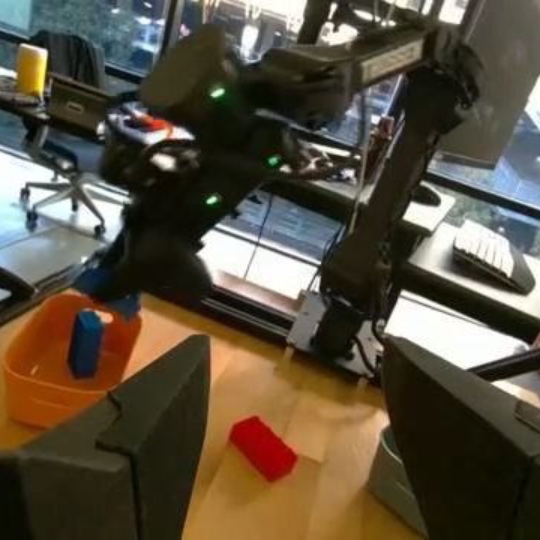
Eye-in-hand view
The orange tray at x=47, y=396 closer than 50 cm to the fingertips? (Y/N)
Y.

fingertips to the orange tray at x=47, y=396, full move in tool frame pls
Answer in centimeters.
18.8 cm to the left, 18.4 cm down, 25.6 cm forward.

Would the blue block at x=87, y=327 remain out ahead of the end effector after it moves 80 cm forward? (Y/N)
N.

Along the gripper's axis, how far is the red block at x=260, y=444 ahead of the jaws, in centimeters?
29.6 cm.

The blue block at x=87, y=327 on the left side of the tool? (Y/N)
Y.

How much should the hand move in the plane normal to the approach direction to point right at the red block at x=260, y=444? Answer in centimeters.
0.5 cm to the left, 26.6 cm down.

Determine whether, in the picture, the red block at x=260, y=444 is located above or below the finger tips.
Below.

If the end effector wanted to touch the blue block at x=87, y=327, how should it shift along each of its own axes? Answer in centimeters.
18.4 cm to the left, 16.8 cm down, 35.7 cm forward.

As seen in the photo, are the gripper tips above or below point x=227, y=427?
Above.

